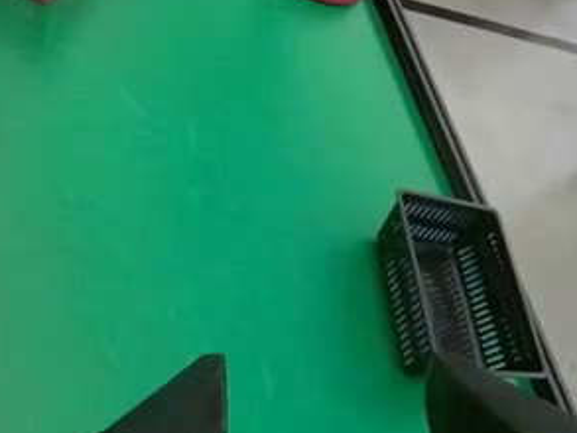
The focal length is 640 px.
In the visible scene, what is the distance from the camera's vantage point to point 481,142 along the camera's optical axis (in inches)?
87.91

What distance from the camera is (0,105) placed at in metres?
0.440

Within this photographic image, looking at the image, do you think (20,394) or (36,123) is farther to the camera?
(36,123)

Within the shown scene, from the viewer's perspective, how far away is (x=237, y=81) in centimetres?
56.9

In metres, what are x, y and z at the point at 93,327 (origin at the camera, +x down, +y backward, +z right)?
(0.070, -0.390, -0.123)

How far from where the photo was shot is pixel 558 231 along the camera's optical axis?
2.182 meters

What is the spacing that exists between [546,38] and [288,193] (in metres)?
2.743

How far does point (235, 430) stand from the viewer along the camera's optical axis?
15.79 inches

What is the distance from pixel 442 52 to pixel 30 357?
2281mm

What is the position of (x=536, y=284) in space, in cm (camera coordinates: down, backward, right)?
(21.3, -197.4, 76.4)

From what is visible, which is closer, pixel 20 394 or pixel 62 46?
pixel 20 394

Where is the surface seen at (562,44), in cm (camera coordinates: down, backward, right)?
(-76.6, -295.0, 122.4)

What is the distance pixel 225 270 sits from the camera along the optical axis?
1.510 ft

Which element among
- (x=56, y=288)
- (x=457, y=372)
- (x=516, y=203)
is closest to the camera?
(x=457, y=372)

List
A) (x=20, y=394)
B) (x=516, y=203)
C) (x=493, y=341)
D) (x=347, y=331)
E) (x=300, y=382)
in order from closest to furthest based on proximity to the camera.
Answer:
(x=20, y=394) < (x=300, y=382) < (x=347, y=331) < (x=493, y=341) < (x=516, y=203)

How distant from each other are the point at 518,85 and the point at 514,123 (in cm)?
24.5

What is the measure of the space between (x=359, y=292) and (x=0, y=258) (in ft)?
0.887

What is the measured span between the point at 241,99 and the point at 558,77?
254.0 centimetres

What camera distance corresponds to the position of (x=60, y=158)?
0.441 m

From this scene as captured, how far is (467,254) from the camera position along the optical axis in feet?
1.882

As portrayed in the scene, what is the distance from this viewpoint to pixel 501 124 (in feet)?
7.730

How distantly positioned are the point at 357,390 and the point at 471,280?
0.549ft
